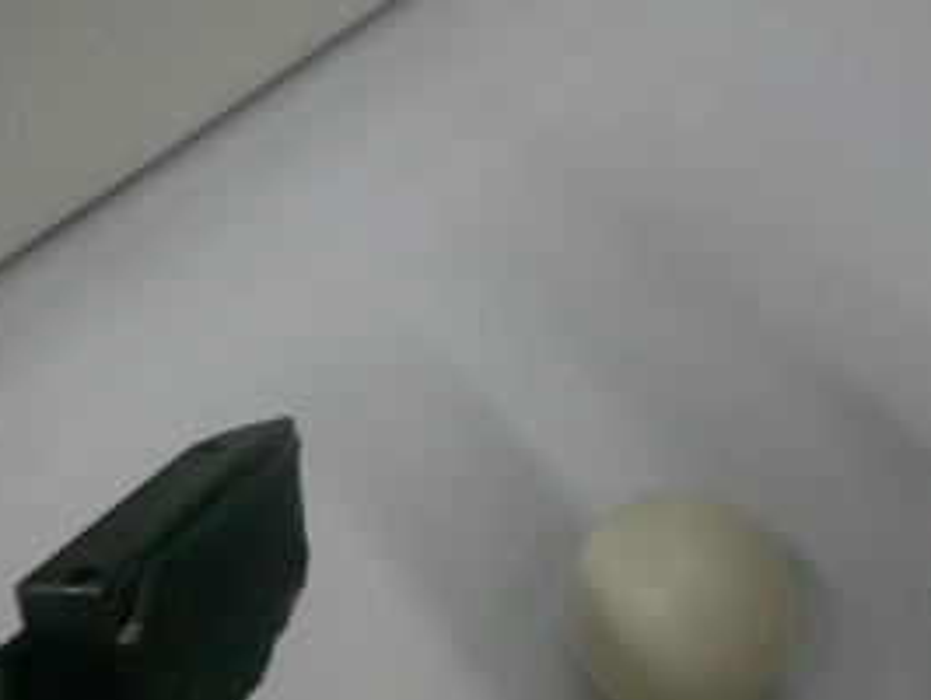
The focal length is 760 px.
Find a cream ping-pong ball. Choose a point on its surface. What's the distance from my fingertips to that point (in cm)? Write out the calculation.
Where the fingertips would meet: pixel (608, 463), depth ≈ 11.2 cm
Cream ping-pong ball: pixel (680, 610), depth ≈ 11.9 cm
Ahead = object depth - fingertip depth = 11.9 - 11.2 = 0.7 cm
Right of the fingertips ≈ 1.2 cm
Down from the fingertips ≈ 2.4 cm
Distance = sqrt(ahead^2 + right^2 + down^2) = sqrt(0.7^2 + 1.2^2 + 2.4^2) = 2.8 cm
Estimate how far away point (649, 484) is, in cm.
16.8
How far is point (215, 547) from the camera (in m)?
0.063
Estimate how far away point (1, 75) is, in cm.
17.9
